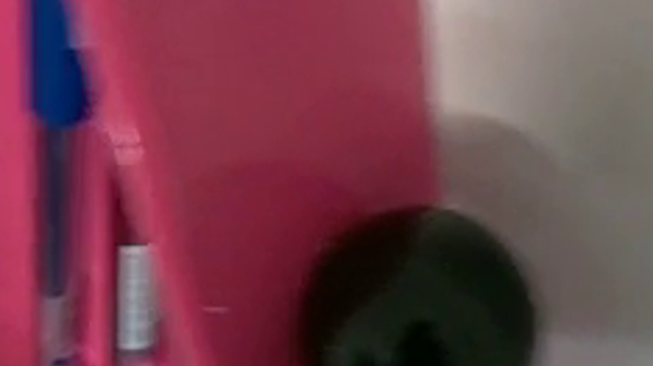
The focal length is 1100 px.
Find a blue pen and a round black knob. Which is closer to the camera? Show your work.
Blue pen: pixel (57, 79), depth ≈ 16.0 cm
Round black knob: pixel (417, 303), depth ≈ 11.4 cm
Compare the depths: 11.4 < 16.0
Closer: round black knob
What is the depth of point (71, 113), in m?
0.16
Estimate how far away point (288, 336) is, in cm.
11.7
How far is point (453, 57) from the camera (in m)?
0.14
